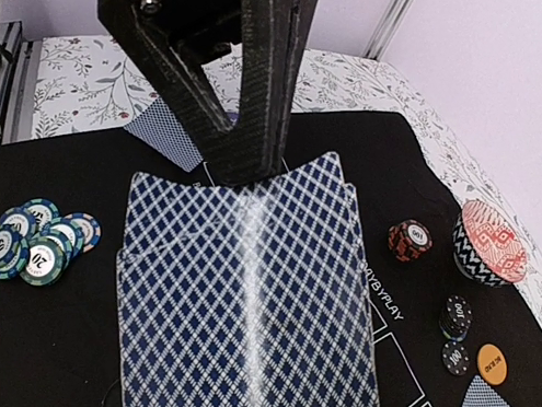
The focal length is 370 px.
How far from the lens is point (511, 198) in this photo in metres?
0.574

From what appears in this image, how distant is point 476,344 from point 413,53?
61.3 centimetres

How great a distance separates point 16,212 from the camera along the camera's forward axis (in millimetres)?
263

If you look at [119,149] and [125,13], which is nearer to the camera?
[125,13]

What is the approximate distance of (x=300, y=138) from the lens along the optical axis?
1.485 ft

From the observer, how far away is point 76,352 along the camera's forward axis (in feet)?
0.733

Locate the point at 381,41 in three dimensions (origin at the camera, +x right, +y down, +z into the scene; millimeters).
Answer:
(256, -372, 778)

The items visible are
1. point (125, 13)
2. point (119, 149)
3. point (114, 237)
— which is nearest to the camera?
point (125, 13)

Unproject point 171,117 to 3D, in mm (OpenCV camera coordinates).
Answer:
(-104, -92, 379)

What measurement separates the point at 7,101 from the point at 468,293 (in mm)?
596

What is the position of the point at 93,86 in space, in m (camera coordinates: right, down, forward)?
(-0.216, -0.146, 0.410)

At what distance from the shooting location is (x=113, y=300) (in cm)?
26.0

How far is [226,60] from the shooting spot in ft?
1.771

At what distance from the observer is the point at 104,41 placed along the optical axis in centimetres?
48.6

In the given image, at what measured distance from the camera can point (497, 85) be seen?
568 millimetres

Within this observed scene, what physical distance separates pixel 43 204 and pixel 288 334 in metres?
0.288

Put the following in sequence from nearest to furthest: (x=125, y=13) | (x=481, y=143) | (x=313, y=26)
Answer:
(x=125, y=13)
(x=481, y=143)
(x=313, y=26)

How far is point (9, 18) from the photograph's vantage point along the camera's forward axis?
447 mm

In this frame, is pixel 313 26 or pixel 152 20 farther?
pixel 313 26

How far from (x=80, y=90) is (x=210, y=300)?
420mm

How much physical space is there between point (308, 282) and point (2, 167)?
328 mm

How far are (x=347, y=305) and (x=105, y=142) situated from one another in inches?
12.97
